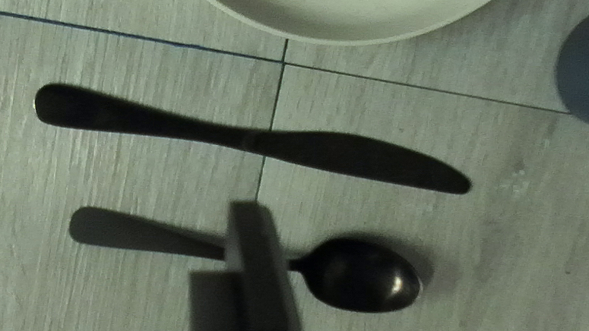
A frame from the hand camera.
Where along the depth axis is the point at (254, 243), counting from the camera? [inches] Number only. 5.2
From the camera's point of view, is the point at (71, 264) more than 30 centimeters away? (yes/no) Yes.
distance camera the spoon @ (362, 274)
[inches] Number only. 18.3
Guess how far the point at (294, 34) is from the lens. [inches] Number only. 16.1
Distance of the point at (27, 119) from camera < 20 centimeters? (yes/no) No.
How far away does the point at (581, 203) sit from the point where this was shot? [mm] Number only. 492
